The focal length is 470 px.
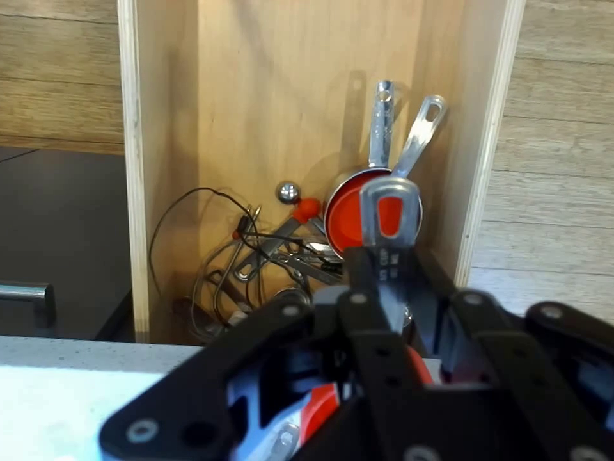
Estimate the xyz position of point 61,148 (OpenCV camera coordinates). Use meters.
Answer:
(-0.620, -0.206, 1.179)

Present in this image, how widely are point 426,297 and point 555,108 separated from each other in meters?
1.157

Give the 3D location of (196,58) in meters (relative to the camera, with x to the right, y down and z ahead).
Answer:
(-0.094, -0.145, 0.396)

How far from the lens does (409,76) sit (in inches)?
15.96

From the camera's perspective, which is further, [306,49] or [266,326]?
[306,49]

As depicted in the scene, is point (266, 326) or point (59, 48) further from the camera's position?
point (59, 48)

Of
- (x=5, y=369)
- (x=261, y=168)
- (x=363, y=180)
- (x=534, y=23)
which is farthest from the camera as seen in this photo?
(x=534, y=23)

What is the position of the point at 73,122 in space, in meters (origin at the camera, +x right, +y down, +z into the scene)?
(-0.577, -0.267, 1.158)

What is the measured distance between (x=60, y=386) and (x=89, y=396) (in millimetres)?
21

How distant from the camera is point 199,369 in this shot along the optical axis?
98 mm

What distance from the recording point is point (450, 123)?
0.403 meters

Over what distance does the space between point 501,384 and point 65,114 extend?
1.275m

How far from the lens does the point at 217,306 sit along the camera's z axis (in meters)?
0.462

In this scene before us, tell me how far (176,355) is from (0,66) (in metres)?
1.111

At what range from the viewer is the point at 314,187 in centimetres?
43.7

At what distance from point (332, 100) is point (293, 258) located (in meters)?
0.153

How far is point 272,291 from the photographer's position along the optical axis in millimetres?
469

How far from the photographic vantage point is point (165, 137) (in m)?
0.395

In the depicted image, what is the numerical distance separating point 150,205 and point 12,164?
0.736m

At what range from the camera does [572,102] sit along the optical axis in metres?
1.114

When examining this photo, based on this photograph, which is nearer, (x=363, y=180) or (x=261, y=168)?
(x=363, y=180)

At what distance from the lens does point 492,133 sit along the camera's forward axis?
0.335 metres

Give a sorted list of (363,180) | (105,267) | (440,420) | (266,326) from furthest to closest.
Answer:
1. (105,267)
2. (363,180)
3. (266,326)
4. (440,420)
